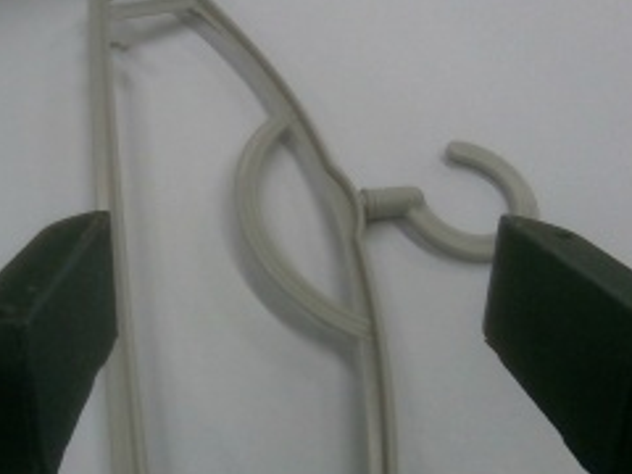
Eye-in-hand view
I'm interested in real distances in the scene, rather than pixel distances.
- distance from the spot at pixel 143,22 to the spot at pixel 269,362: 21 cm
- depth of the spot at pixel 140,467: 18 cm
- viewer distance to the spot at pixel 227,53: 31 cm
